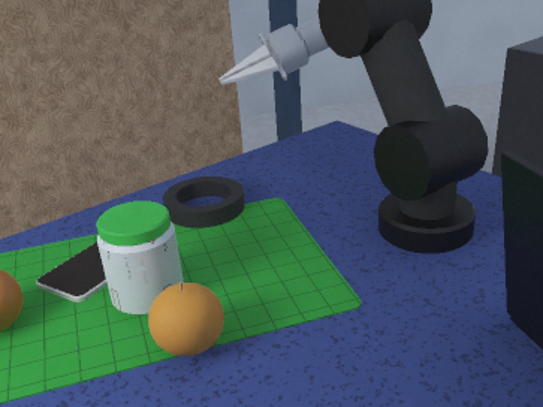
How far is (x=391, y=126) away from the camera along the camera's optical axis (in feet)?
2.329

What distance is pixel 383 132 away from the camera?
0.724m

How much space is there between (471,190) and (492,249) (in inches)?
6.24

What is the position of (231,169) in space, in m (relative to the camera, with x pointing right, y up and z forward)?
(-0.063, 0.053, 0.995)

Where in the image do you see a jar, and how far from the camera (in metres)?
(138, 255), 0.627 metres

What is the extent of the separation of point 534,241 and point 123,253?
38.8cm

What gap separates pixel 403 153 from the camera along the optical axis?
0.707 meters

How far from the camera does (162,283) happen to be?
0.653 m

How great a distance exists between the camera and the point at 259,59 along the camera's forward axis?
112.1 cm

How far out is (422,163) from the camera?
0.686 metres

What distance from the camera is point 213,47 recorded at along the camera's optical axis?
1.347 meters

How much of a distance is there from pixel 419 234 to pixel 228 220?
25.9cm

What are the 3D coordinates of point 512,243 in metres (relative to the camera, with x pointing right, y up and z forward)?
(0.222, -0.036, 0.560)

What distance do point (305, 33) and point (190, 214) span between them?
453mm

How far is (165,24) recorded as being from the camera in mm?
1263
